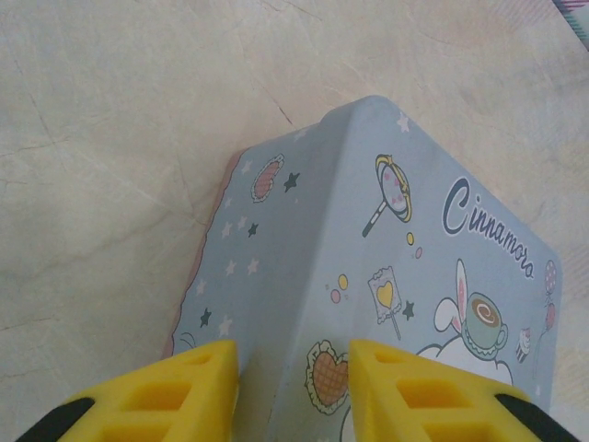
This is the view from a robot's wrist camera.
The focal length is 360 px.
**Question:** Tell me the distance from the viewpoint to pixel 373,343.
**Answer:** roughly 0.085 meters

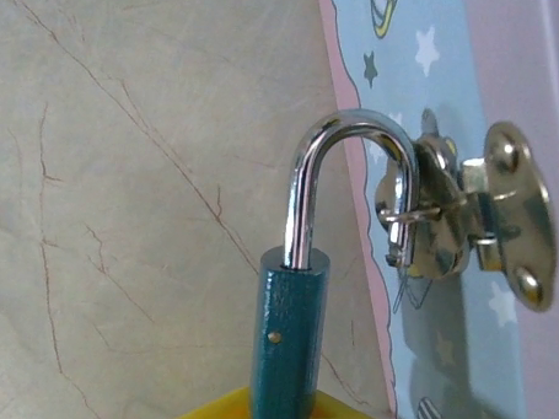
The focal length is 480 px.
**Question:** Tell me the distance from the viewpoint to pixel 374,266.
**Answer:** roughly 0.115 meters

